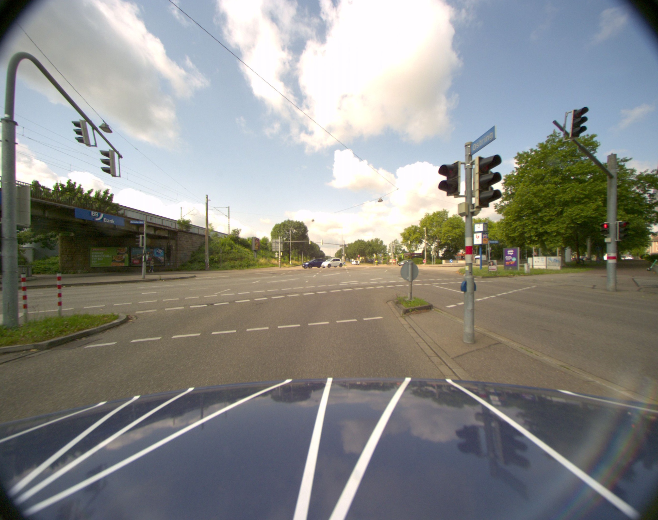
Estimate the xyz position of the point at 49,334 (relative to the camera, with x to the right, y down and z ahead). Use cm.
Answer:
(-592, 151, 486)

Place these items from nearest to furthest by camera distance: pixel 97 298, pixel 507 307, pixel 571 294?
1. pixel 507 307
2. pixel 97 298
3. pixel 571 294

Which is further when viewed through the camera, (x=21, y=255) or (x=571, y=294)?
(x=21, y=255)

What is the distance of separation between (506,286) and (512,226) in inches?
902

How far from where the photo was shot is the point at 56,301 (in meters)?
9.82

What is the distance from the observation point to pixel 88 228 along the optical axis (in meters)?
26.3

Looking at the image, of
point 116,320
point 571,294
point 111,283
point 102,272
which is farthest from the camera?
point 102,272

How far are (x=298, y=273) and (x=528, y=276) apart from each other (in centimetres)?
1943

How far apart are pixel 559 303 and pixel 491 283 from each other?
7.64 metres

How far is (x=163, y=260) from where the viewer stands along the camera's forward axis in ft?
109

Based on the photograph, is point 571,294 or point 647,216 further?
point 647,216

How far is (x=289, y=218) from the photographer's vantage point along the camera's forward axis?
2564 inches

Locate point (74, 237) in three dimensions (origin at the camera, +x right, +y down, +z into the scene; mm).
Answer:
(-31012, -3071, 28007)

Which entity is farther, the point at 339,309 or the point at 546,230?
the point at 546,230

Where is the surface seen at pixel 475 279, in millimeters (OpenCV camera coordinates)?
(12375, 1424, 19704)

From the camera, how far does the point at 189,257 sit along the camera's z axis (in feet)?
124

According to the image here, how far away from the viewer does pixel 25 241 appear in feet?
107

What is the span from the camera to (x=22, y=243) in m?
35.4

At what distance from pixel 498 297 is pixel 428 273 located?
15506mm

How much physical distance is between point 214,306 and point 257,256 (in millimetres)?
43463

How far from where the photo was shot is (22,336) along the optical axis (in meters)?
4.68

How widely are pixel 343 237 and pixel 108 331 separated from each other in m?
54.4

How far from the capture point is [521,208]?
100ft
